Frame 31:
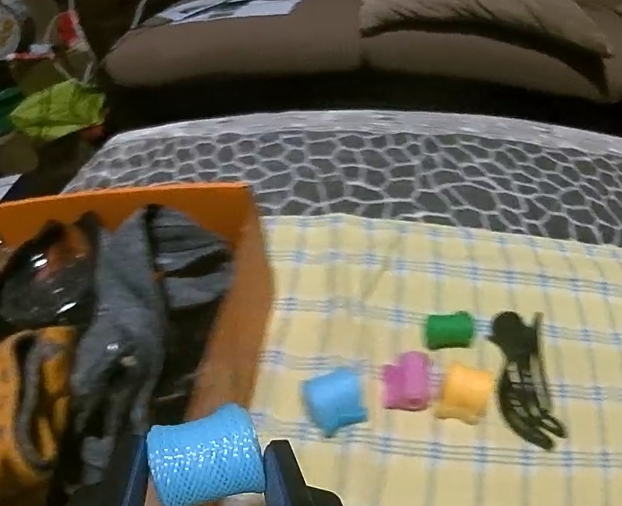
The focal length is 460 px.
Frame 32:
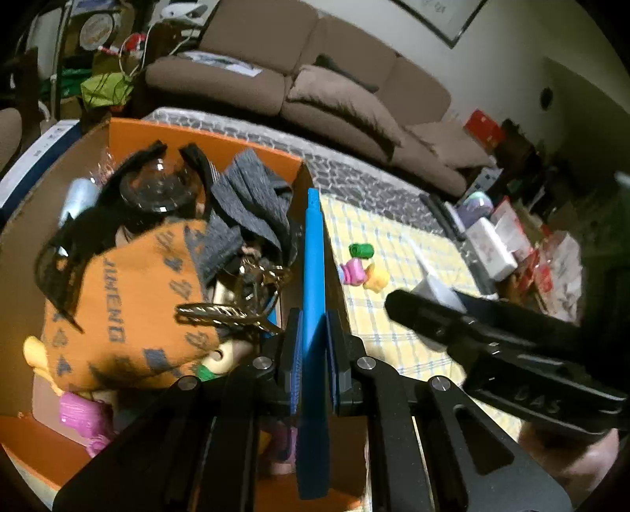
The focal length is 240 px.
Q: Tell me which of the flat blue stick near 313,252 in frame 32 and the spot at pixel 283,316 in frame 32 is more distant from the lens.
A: The spot at pixel 283,316 in frame 32
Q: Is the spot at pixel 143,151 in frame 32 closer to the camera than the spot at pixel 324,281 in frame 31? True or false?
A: True
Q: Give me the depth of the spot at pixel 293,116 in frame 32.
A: Approx. 0.844 m
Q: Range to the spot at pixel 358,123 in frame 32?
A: Approx. 0.890 m
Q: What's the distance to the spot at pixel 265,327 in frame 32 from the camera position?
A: Approx. 0.160 m
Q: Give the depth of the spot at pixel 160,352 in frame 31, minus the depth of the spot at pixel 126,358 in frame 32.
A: 0.099 m
